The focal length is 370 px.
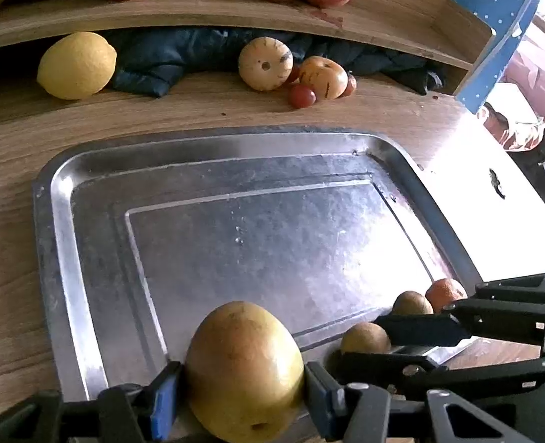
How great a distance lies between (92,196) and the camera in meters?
0.213

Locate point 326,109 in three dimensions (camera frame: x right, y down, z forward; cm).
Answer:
(5.5, -11.3, 36.1)

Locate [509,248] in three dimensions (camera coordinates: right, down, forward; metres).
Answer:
(0.251, 0.018, 0.335)

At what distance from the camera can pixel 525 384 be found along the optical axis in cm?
10.8

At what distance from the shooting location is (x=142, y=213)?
219mm

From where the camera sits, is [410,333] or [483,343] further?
[483,343]

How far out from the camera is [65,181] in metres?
0.206

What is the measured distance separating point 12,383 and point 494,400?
0.211m

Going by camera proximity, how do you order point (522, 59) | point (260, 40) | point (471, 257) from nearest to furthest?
point (471, 257) < point (260, 40) < point (522, 59)

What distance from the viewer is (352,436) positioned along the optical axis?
7.0cm

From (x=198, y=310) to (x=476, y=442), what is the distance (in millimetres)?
158

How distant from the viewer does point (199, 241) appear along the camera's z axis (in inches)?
8.68

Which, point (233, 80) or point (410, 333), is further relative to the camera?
point (233, 80)

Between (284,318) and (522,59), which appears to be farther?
(522,59)

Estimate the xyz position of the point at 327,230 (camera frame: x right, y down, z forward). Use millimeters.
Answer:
(38, 6, 260)

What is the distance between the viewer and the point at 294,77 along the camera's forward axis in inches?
13.86

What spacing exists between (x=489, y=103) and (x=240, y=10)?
1531mm

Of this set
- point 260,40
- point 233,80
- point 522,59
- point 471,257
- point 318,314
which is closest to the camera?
point 318,314

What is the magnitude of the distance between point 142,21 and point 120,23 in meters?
0.018

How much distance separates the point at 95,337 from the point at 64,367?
0.028 metres

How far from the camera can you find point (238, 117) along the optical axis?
0.309 meters

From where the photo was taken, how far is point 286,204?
10.30 inches

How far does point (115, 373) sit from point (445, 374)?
0.150 m
